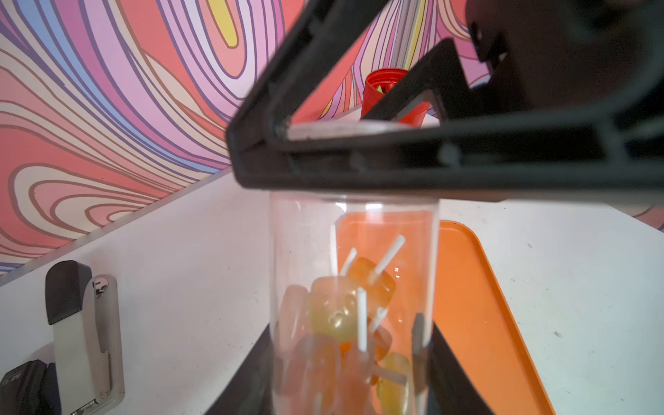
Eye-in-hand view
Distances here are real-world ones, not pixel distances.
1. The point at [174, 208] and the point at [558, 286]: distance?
~0.595 m
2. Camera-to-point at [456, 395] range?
~0.062 m
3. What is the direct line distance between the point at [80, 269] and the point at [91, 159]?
~0.155 m
